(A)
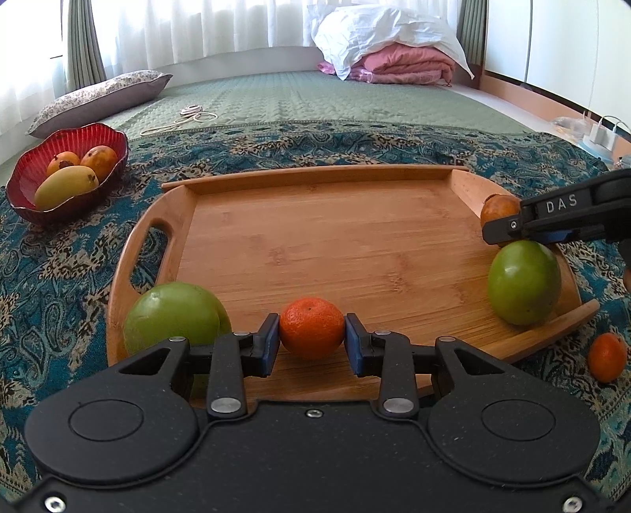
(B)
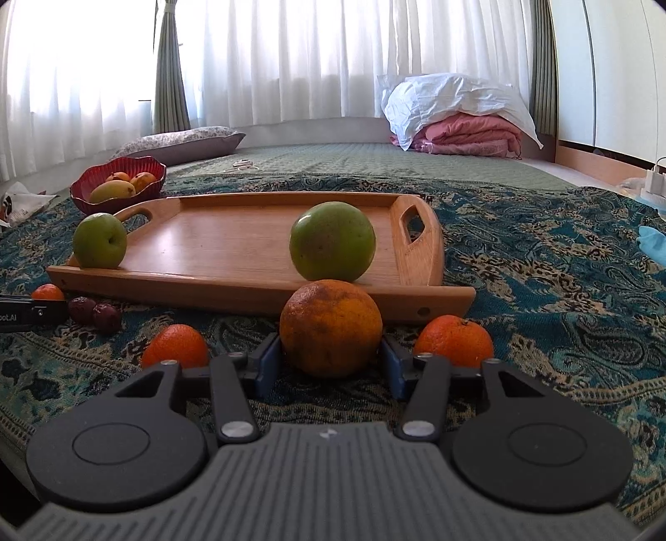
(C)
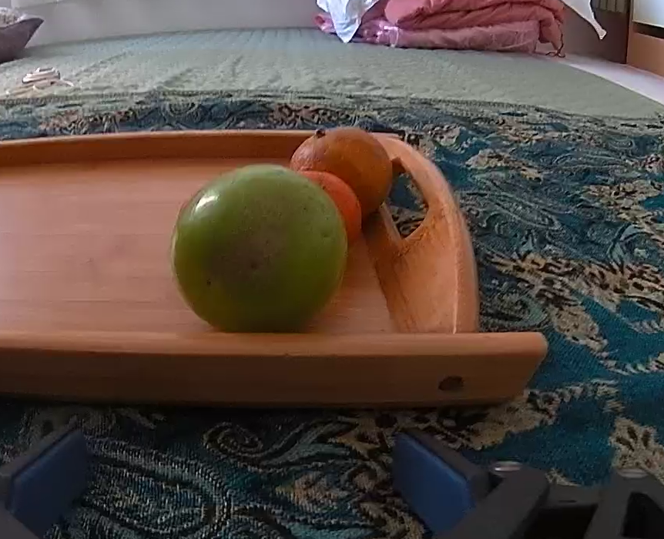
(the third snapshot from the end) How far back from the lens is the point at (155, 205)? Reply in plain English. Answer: The depth of the point at (155, 205) is 9.5 in.
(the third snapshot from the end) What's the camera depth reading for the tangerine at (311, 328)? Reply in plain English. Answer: The camera depth at the tangerine at (311, 328) is 5.2 in.
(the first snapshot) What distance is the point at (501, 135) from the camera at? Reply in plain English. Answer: The point at (501, 135) appears at a camera distance of 23.2 in.
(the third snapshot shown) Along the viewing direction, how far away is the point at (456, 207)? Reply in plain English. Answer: The depth of the point at (456, 207) is 9.4 in.
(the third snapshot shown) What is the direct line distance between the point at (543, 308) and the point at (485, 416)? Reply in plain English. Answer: The distance separating the point at (543, 308) and the point at (485, 416) is roughly 3.0 in.
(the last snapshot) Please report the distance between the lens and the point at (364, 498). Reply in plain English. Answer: The distance between the lens and the point at (364, 498) is 5.8 in.
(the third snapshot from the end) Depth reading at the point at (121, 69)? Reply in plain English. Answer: The photo places the point at (121, 69) at a depth of 45.2 in.
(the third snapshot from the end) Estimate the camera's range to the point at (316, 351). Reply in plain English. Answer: The z-distance from the camera to the point at (316, 351) is 5.2 in.
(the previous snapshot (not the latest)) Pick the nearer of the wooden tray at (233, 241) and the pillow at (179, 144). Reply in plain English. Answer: Measured from the camera, the closer of the wooden tray at (233, 241) and the pillow at (179, 144) is the wooden tray.
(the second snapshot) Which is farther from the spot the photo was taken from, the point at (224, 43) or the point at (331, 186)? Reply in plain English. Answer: Seen from the camera, of the point at (224, 43) and the point at (331, 186) the further one is the point at (224, 43).
